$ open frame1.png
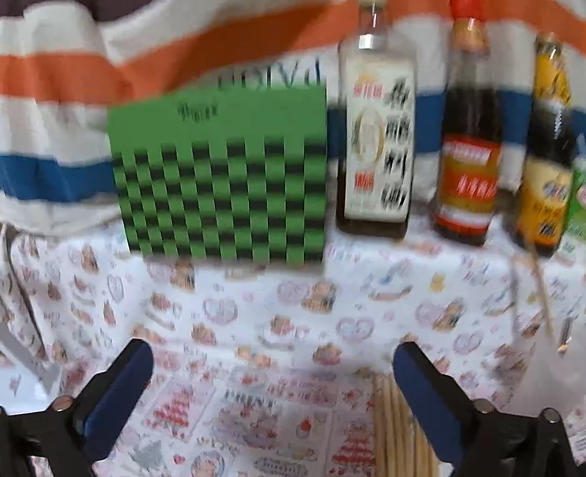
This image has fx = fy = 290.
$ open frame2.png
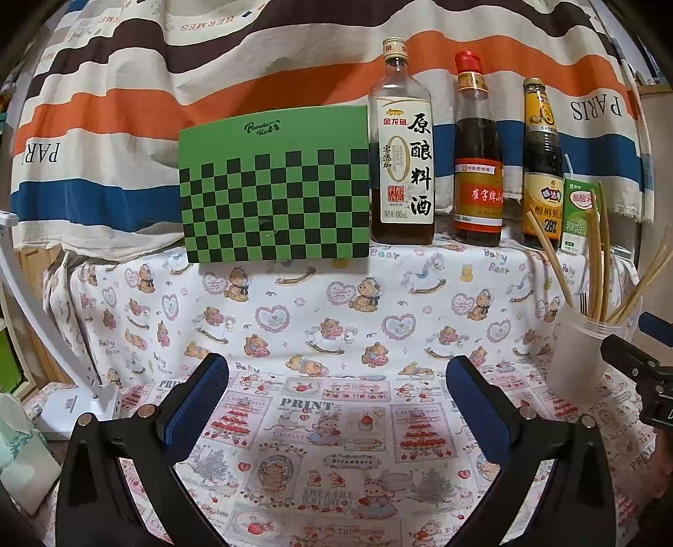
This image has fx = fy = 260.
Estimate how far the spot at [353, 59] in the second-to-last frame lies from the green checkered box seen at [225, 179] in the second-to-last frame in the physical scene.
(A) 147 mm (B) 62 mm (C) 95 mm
(A)

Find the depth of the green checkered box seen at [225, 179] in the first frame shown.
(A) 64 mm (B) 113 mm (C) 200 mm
(C)

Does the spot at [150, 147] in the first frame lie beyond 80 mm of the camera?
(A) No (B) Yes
(B)

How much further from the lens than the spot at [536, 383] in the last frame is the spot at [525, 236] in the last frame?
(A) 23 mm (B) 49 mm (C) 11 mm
(B)

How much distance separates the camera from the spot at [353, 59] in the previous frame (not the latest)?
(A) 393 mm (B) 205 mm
(B)

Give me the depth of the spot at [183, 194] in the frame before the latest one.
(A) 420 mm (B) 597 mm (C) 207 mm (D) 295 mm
(C)

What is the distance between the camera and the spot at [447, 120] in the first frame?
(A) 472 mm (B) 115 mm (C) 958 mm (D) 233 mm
(D)

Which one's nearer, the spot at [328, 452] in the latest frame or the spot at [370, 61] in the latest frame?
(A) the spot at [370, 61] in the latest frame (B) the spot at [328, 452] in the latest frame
(B)

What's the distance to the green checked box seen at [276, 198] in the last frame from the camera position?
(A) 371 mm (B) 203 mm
(B)

